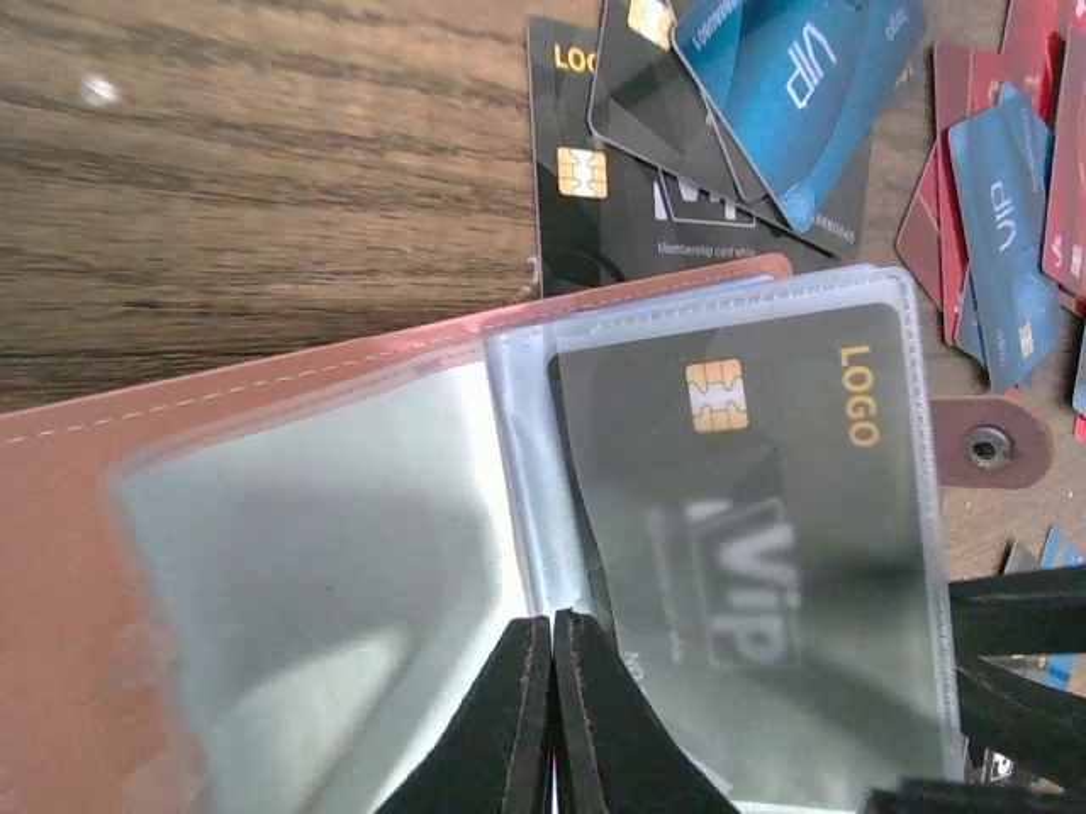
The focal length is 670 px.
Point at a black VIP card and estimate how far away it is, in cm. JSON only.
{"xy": [740, 457], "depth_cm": 10.2}
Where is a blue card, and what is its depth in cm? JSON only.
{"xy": [1002, 148], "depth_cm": 20.4}
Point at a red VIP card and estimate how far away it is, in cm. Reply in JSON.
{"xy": [918, 238], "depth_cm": 18.6}
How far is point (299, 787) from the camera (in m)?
0.102
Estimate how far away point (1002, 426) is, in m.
0.141
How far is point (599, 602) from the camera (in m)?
0.112
